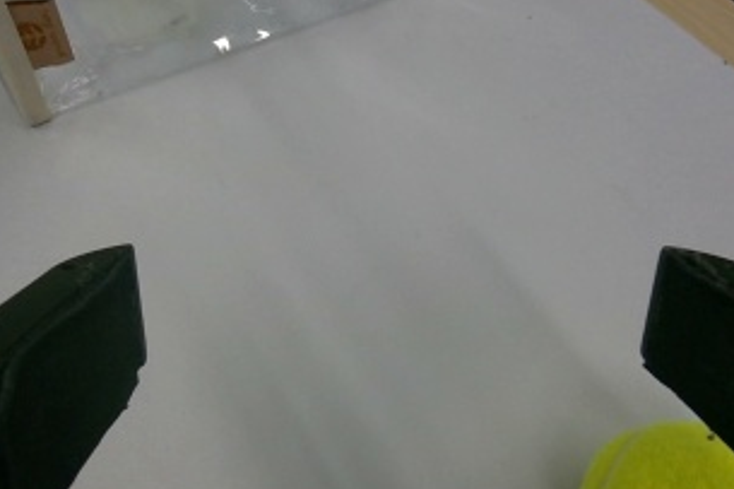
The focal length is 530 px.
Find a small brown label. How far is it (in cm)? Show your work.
Position in the image: (34, 13)
Endpoints: (30, 1), (52, 63)
Apparent span = sqrt((52 - 30)^2 + (63 - 1)^2) = 66 px
True span ≈ 2.7 cm
Depth = focal length * true span / apparent span = 530 * 2.7 / 66 = 21.7 cm
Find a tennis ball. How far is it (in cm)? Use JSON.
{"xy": [665, 475], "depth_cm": 14.1}
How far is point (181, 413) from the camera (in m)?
0.189
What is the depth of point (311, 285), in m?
0.218
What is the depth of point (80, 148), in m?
0.242
